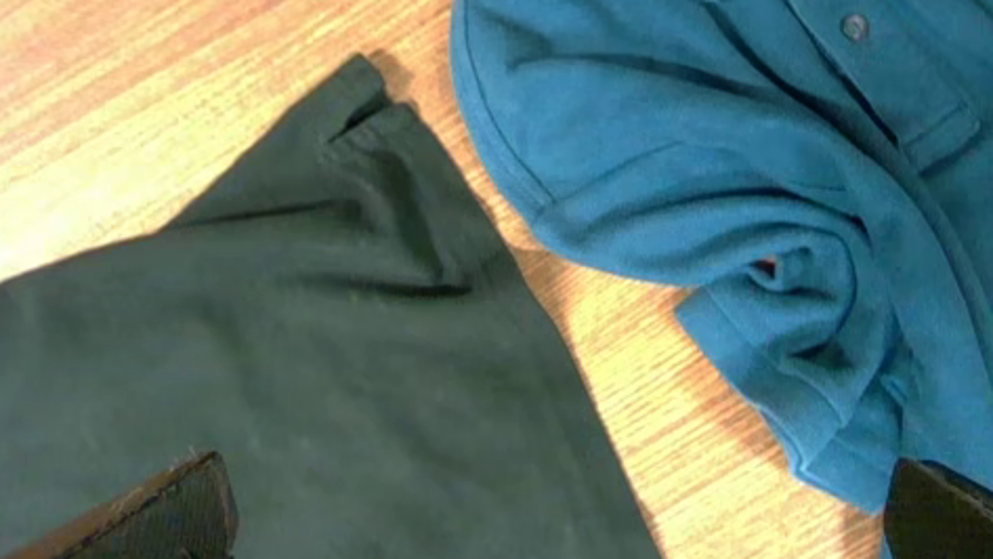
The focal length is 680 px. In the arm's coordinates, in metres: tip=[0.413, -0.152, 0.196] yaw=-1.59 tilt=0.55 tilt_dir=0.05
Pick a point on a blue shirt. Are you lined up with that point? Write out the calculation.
Blue shirt: pixel (855, 91)
Spot straight below the gripper: (596, 376)
Error right in the image ≈ 0.114 m
Error up in the image ≈ 0.126 m
Image right, in the arm's axes = (cos(yaw), sin(yaw)) = (cos(-1.59), sin(-1.59)) = (-0.019, -1.000)
Image up, in the arm's axes = (-sin(yaw), cos(yaw)) = (1.000, -0.019)
Move = error right * image right + error up * image up = 0.114 * (-0.019, -1.000) + 0.126 * (1.000, -0.019) = (0.124, -0.116) m
Goal = tip + move = (0.413, -0.152) + (0.124, -0.116) = (0.537, -0.268) m
Distance to move = sqrt(0.124^2 + (-0.116)^2) = 0.170 m
Lined up (within 0.02 m)? 0.170 >= 0.02, so no
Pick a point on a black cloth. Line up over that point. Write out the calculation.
Black cloth: pixel (313, 335)
Spot straight below the gripper: (596, 376)
Error right in the image ≈ -0.128 m
Error up in the image ≈ 0.017 m
Image right, in the arm's axes = (cos(yaw), sin(yaw)) = (cos(-1.59), sin(-1.59)) = (-0.019, -1.000)
Image up, in the arm's axes = (-sin(yaw), cos(yaw)) = (1.000, -0.019)
Move = error right * image right + error up * image up = -0.128 * (-0.019, -1.000) + 0.017 * (1.000, -0.019) = (0.019, 0.128) m
Goal = tip + move = (0.413, -0.152) + (0.019, 0.128) = (0.432, -0.024) m
Distance to move = sqrt(0.019^2 + 0.128^2) = 0.129 m
Already lined up (within 0.02 m)? 0.129 >= 0.02, so no
